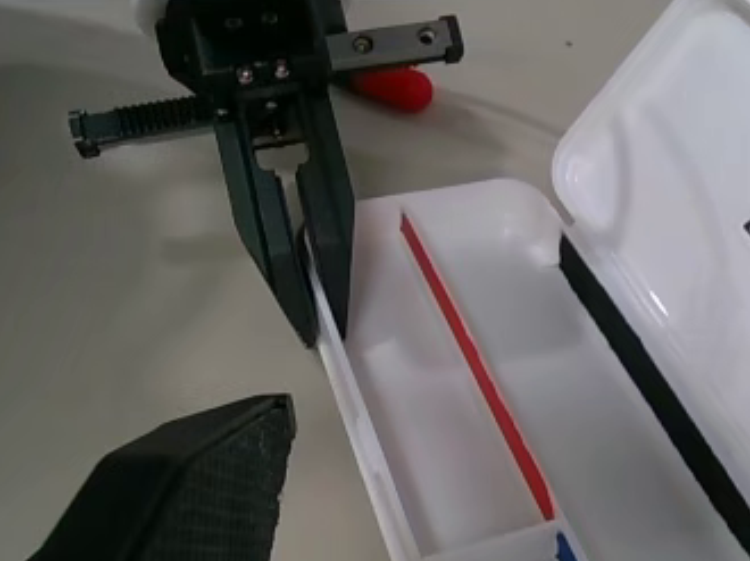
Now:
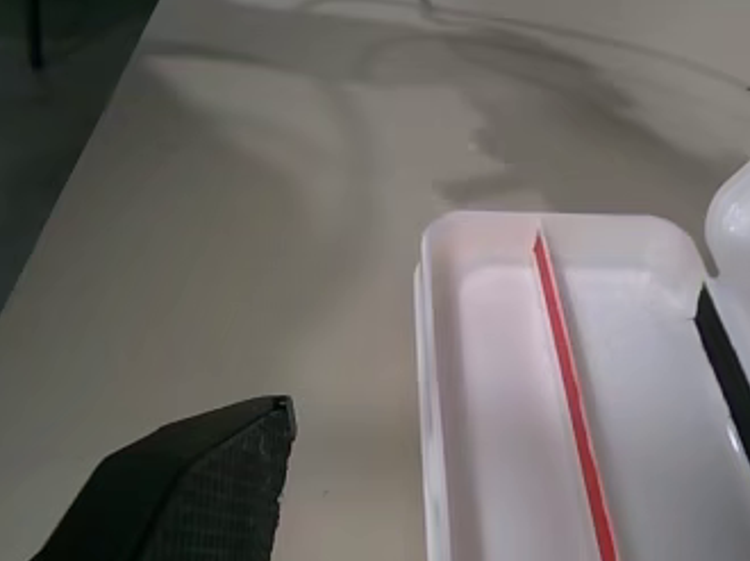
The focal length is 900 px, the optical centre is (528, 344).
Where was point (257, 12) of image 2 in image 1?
[56, 31]
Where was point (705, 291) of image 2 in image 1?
[565, 239]
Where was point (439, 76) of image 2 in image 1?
hidden
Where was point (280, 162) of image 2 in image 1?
[127, 183]
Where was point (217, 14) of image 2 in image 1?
[13, 39]
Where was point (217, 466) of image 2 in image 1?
on the gripper
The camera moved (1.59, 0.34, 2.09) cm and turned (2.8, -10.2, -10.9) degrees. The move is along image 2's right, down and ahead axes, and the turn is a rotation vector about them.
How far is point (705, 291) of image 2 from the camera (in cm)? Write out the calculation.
Same point in image 1: (565, 239)
Lens distortion: small
Without the rotation = (565, 239) rotated by (-2.8, 10.2, 10.9) degrees = (743, 306)
Parallax in x = 743 − 705 = 38 px
Pixels from centre = 743 − 528 = 215 px
Depth = (focal length × move right − pixels from centre × move ahead) / parallax = (900 × 1.59 − 215 × 2.09) / 38 = (1431 − 449.35) / 38 = 981.65 / 38 = 25.8 cm
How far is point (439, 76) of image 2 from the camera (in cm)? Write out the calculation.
Same point in image 1: hidden, so can't triangulate
Estimated depth ≈ 38.0 cm
